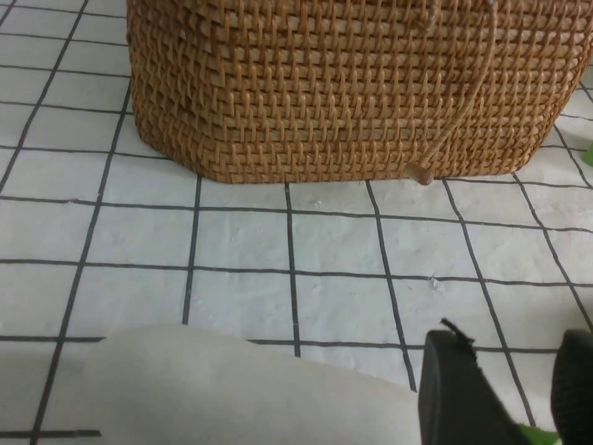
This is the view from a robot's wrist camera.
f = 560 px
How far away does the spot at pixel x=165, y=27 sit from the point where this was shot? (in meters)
0.254 meters

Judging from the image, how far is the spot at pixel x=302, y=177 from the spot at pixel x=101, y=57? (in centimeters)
17.0 centimeters

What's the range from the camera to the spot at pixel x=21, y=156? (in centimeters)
29.3 centimeters

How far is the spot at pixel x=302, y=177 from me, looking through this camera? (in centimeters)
30.5 centimeters

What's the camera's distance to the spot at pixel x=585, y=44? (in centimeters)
28.3 centimeters

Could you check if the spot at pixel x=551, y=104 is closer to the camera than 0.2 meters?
no

